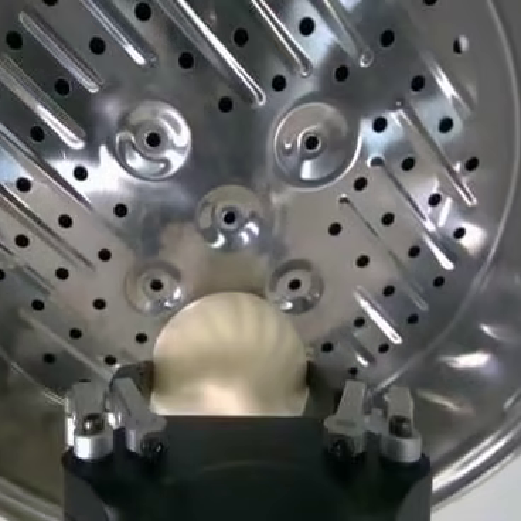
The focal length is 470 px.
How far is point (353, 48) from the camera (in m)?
0.198
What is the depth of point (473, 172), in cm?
22.2
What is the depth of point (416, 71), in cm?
20.3
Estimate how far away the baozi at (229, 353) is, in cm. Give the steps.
Actual span ≈ 7.8 cm
Endpoints: (153, 353), (306, 353)
Span in the image = 306 - 153 = 153 px
Depth = focal length · actual span / span in the image = 470 · 7.8 / 153 = 24.0 cm
